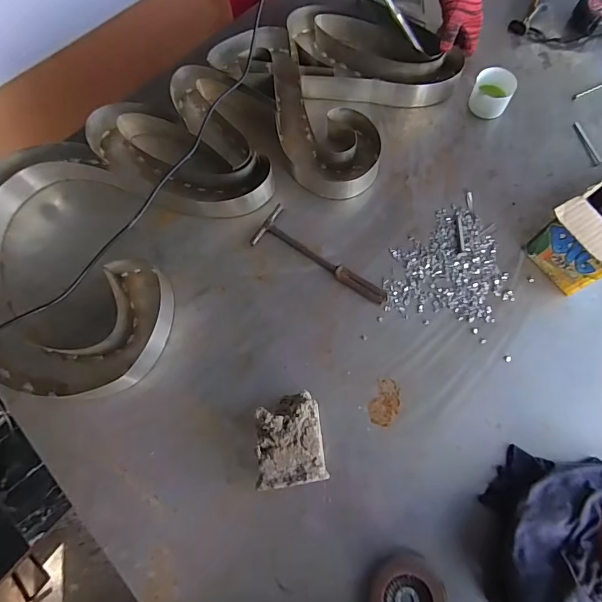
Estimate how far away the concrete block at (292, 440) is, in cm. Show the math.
Edges: (293, 394), (293, 486)
True span ≈ 11.6 cm
Span in pixels = 486 - 394 = 92 px
Focal length ≈ 430 px
Depth = focal length × true span / span in pixels = 430 × 11.6 / 92 = 54.2 cm
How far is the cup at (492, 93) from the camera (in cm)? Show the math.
Edges: (503, 68), (478, 118)
True span ≈ 9.6 cm
Span in pixels = √((503 - 478)² + (118 - 68)²) = 56 px
Depth = focal length × true span / span in pixels = 430 × 9.6 / 56 = 73.7 cm
